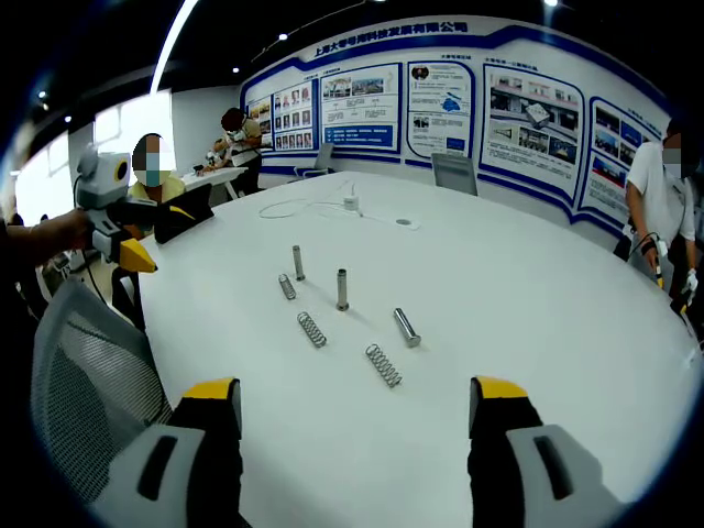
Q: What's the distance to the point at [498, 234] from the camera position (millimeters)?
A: Approx. 550 mm.
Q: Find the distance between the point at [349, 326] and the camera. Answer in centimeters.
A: Approx. 28.5 cm.
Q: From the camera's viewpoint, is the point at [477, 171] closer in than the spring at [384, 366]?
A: No.
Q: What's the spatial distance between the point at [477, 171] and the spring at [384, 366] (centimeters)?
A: Approx. 215.9 cm.
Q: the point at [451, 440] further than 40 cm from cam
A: No.
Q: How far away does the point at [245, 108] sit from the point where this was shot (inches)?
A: Approx. 133.7 in.
